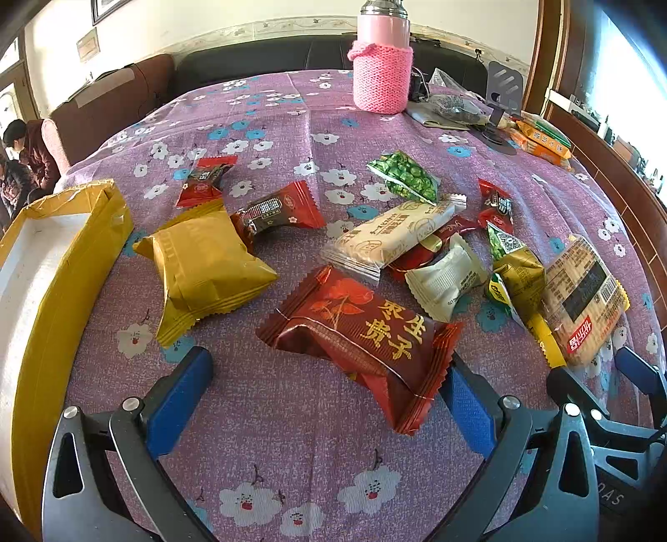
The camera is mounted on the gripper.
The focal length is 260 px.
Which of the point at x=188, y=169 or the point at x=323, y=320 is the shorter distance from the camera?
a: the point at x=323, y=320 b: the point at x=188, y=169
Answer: a
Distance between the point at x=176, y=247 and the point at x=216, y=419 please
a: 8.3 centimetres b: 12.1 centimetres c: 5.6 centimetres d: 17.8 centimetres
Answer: a
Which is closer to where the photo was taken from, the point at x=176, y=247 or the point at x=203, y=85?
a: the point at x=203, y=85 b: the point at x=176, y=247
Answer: b
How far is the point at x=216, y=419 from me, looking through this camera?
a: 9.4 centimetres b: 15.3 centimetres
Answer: a
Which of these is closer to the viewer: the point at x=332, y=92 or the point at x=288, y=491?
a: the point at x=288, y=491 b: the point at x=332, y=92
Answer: a
